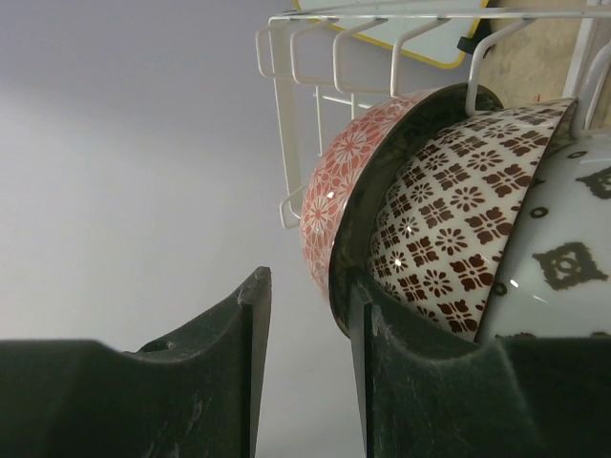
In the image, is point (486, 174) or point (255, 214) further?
point (255, 214)

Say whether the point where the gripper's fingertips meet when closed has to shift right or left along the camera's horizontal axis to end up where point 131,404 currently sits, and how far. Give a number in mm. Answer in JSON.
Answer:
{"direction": "left", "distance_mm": 18}

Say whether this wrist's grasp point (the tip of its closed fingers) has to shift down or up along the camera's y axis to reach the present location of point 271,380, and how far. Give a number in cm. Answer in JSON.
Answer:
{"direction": "down", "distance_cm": 22.3}

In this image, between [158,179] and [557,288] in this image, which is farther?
[158,179]

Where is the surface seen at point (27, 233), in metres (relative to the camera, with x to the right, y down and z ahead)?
(-0.433, -0.001, 0.563)

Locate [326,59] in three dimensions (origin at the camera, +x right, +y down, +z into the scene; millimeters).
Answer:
(19, -223, 477)

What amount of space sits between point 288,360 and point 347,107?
0.394 meters

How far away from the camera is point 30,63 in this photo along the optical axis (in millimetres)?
497

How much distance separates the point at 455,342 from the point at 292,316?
1.705ft

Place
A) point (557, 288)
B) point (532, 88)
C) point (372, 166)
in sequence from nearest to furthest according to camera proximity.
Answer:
point (557, 288) → point (372, 166) → point (532, 88)

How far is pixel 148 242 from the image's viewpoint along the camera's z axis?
0.559 meters

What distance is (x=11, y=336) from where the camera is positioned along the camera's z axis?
2.006ft

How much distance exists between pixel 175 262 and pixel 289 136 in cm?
34.8

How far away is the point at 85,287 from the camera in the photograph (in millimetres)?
583

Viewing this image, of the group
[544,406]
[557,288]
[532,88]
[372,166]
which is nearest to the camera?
[544,406]

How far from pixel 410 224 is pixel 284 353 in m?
0.529

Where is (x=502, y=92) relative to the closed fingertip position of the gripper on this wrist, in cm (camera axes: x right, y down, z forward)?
(18.5, -15.3, 20.8)

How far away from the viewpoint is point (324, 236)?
0.131 m

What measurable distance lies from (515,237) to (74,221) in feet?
2.024

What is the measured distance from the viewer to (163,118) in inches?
20.11

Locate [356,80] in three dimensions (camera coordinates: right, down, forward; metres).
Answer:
(0.057, -0.197, 0.479)

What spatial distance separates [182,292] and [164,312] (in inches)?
1.88

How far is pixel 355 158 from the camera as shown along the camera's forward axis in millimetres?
127

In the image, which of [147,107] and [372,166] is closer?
[372,166]

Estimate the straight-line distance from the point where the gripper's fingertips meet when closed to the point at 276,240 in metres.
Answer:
0.403

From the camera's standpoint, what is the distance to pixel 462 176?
0.104m

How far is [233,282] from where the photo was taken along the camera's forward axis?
57.0cm
